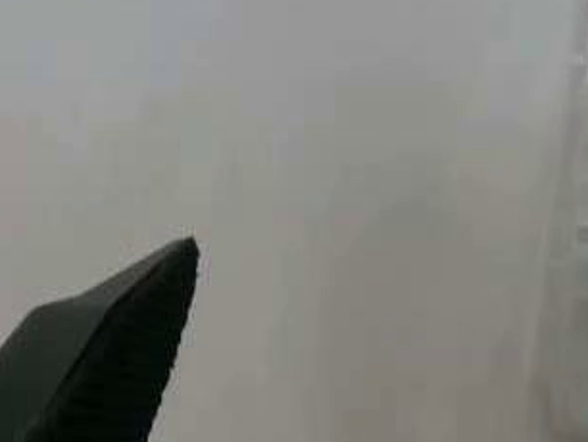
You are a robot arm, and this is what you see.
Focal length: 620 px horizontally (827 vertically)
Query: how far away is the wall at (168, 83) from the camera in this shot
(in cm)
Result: 52.0
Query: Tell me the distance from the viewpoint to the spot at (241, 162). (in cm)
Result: 52.2
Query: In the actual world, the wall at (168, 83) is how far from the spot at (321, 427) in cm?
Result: 25.7
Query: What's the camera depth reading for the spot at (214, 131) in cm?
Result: 52.2
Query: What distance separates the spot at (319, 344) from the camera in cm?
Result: 54.4
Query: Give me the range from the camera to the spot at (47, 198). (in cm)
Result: 56.0
